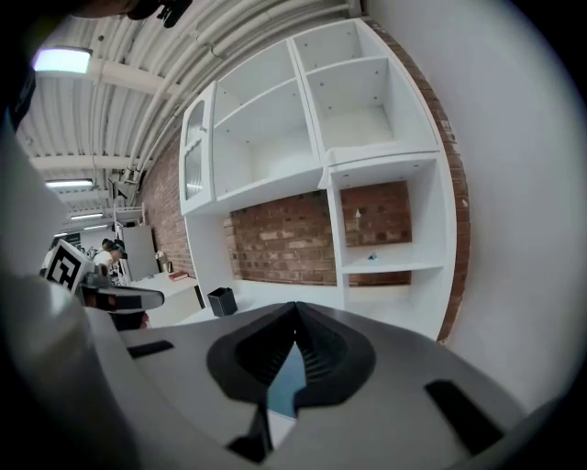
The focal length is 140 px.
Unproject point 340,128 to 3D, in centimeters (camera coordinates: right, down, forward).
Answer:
(18.4, -44.2, 48.0)

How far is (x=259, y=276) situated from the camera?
33.72 inches

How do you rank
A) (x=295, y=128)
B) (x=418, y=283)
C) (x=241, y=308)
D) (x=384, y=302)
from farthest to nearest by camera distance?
(x=241, y=308)
(x=295, y=128)
(x=384, y=302)
(x=418, y=283)

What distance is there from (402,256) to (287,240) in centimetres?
53.2

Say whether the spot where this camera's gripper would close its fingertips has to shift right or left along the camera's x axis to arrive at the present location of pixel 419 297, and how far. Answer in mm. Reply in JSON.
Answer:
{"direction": "right", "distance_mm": 425}

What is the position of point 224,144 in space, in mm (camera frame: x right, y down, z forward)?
(-319, -401, 509)

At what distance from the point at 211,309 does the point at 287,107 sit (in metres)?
1.008

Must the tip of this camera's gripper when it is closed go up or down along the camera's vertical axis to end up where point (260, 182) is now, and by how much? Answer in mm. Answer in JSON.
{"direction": "up", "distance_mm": 211}

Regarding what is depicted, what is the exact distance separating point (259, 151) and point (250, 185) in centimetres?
38.3

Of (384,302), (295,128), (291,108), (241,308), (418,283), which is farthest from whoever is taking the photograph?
(241,308)

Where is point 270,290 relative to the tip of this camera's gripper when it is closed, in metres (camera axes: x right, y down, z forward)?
(-0.137, 0.252, 0.619)

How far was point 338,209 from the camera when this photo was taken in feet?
1.149

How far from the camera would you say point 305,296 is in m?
0.646

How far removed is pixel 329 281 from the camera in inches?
26.39

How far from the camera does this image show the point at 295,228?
70.4 cm

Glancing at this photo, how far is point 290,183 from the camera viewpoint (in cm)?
41.8

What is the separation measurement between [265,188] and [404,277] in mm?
690

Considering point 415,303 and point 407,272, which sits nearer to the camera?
point 415,303

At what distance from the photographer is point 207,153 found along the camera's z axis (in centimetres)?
44.7

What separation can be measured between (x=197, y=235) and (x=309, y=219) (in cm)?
60.0

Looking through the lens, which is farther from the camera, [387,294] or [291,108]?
[387,294]

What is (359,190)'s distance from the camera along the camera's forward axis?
1.826 feet

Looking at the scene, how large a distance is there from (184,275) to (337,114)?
1.897 metres

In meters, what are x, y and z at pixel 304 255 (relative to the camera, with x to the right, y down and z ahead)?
(0.040, 0.106, 0.708)

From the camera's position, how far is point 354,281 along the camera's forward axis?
62.0 centimetres

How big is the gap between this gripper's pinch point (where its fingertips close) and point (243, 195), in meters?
0.445

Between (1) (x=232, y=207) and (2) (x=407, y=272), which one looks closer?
(2) (x=407, y=272)
